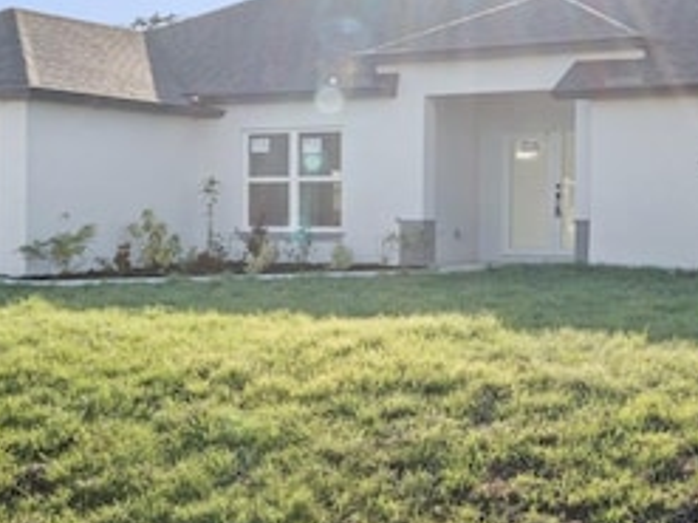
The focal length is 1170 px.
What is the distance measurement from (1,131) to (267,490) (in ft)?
39.1

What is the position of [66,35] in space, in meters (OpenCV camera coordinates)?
(-4.71, -3.77, 19.55)

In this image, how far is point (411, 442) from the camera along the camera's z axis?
625cm

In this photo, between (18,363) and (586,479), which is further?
(18,363)

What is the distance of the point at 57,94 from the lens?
53.8ft

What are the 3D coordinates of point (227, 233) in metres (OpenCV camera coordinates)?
(-1.96, -0.46, 18.88)

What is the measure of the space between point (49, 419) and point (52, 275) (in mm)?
9533

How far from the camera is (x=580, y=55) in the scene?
16.2 metres

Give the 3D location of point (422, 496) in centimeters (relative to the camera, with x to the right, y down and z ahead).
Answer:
(36, 114, 566)

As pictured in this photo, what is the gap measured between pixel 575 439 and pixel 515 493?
2.16ft

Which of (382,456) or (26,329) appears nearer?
(382,456)

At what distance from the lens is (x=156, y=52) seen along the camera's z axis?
69.8 ft

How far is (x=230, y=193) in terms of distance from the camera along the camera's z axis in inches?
747

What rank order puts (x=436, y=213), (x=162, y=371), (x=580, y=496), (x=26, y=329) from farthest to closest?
(x=436, y=213), (x=26, y=329), (x=162, y=371), (x=580, y=496)

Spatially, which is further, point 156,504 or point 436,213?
point 436,213

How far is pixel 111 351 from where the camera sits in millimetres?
8411

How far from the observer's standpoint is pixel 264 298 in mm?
11559

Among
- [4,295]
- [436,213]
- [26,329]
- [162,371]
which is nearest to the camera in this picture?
[162,371]

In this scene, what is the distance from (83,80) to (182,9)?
31.7 metres

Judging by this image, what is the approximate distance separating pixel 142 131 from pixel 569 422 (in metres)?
13.0

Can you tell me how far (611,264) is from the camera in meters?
15.8

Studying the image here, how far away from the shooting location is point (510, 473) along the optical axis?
5825 millimetres

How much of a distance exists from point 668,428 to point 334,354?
8.64 feet
